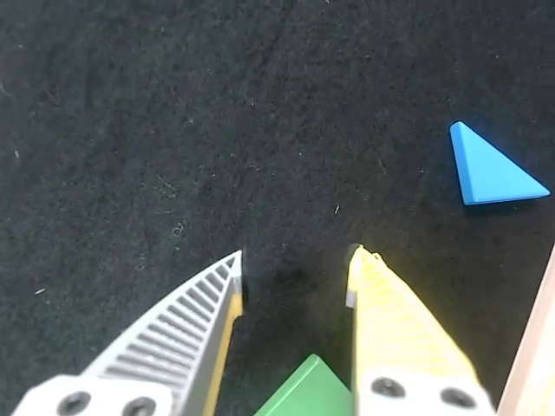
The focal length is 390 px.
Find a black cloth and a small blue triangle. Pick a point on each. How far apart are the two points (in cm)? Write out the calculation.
Black cloth: pixel (131, 130), depth ≈ 15.8 cm
Small blue triangle: pixel (490, 173), depth ≈ 15.9 cm
Offset in the image plane ≈ 14.5 cm
Depth offset = 15.9 − 15.8 = 0.1 cm
Distance = √(offset in the image plane² + depth offset²) = √(14.5² + 0.1²) = 14.5 cm
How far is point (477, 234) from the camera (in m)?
0.164
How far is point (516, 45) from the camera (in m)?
0.178
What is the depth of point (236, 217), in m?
0.156
